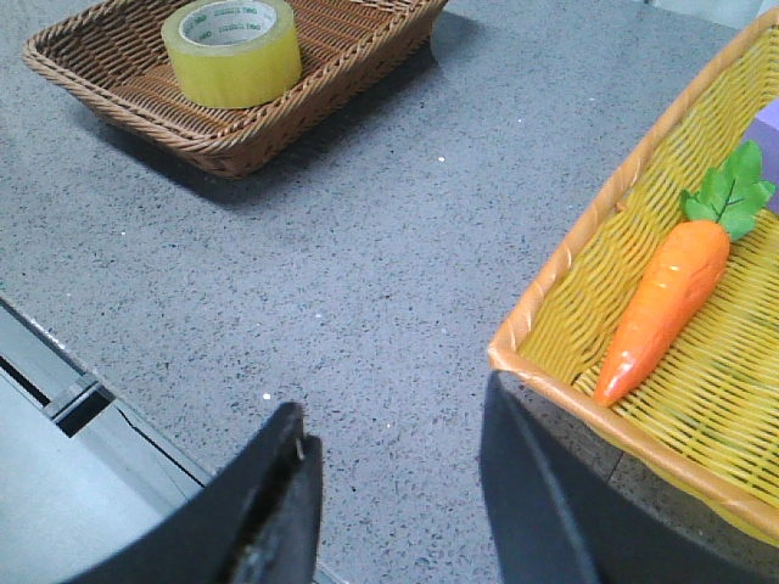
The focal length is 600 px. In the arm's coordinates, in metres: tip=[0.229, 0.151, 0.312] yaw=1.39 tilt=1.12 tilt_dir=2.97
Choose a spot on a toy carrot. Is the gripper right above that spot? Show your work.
Toy carrot: at (685, 268)
Going straight down, the gripper lands: below the image
Offset right in the image ≈ 0.164 m
Offset up in the image ≈ 0.183 m
Image right, in the arm's axes = (cos(yaw), sin(yaw)) = (cos(1.39), sin(1.39)) = (0.180, 0.984)
Image up, in the arm's axes = (-sin(yaw), cos(yaw)) = (-0.984, 0.180)
Move = offset right · image right + offset up · image up = 0.164 · (0.180, 0.984) + 0.183 · (-0.984, 0.180) = (-0.151, 0.194) m
Target = tip + move = (0.229, 0.151) + (-0.151, 0.194) = (0.078, 0.345) m
Length of the move = √((-0.151)² + 0.194²) = 0.246 m
Lined up (within 0.02 m)? 0.246 ≥ 0.02, so no
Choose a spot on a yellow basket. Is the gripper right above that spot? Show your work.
Yellow basket: at (699, 422)
Going straight down, the gripper lands: below the image
Offset right in the image ≈ 0.155 m
Offset up in the image ≈ 0.107 m
Image right, in the arm's axes = (cos(yaw), sin(yaw)) = (cos(1.39), sin(1.39)) = (0.180, 0.984)
Image up, in the arm's axes = (-sin(yaw), cos(yaw)) = (-0.984, 0.180)
Move = offset right · image right + offset up · image up = 0.155 · (0.180, 0.984) + 0.107 · (-0.984, 0.180) = (-0.077, 0.172) m
Target = tip + move = (0.229, 0.151) + (-0.077, 0.172) = (0.152, 0.323) m
Length of the move = √((-0.077)² + 0.172²) = 0.188 m
Lined up (within 0.02 m)? 0.188 ≥ 0.02, so no
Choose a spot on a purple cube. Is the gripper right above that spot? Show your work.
Purple cube: at (763, 128)
Going straight down, the gripper lands: below the image
Offset right in the image ≈ 0.232 m
Offset up in the image ≈ 0.271 m
Image right, in the arm's axes = (cos(yaw), sin(yaw)) = (cos(1.39), sin(1.39)) = (0.180, 0.984)
Image up, in the arm's axes = (-sin(yaw), cos(yaw)) = (-0.984, 0.180)
Move = offset right · image right + offset up · image up = 0.232 · (0.180, 0.984) + 0.271 · (-0.984, 0.180) = (-0.225, 0.277) m
Target = tip + move = (0.229, 0.151) + (-0.225, 0.277) = (0.004, 0.428) m
Length of the move = √((-0.225)² + 0.277²) = 0.357 m
Lined up (within 0.02 m)? 0.357 ≥ 0.02, so no
